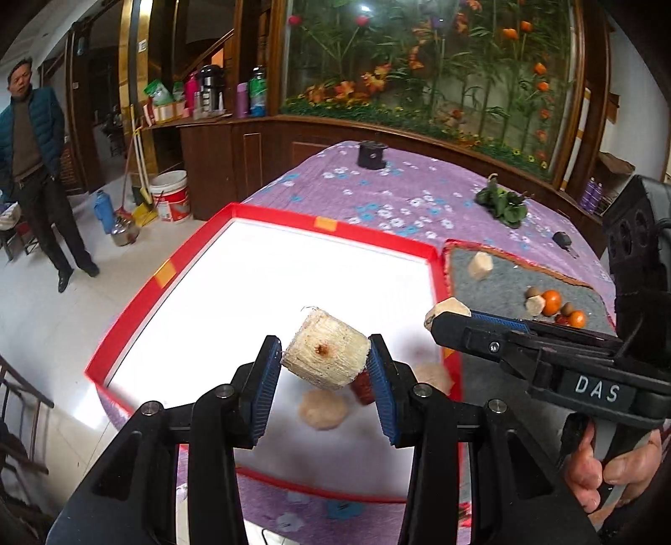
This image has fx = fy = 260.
The surface at <333, 255> is further than the surface at <184, 375> by how much? Measure in centimetres. Roughly is fine. Answer: 13 cm
What distance separates the surface at <513, 310> from the camera? Measure in centimetres. Roughly is fine. Answer: 25 cm
Depth reading at the surface at <529, 157>? Measure in centimetres. Roughly is fine. Answer: 106 cm
